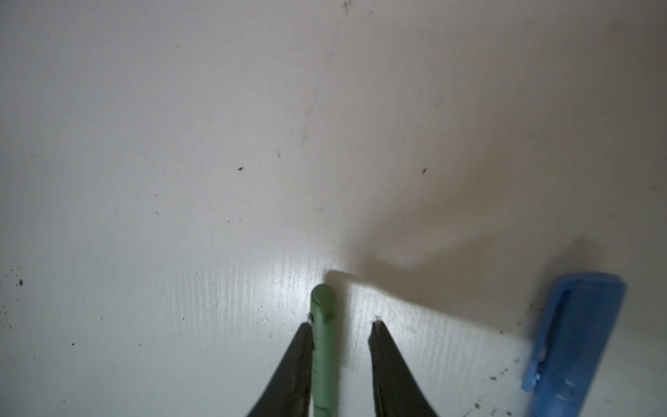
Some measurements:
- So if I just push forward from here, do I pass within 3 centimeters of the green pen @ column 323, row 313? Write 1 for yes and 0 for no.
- 1
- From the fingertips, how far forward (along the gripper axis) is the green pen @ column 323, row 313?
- Around 0.018 meters forward.
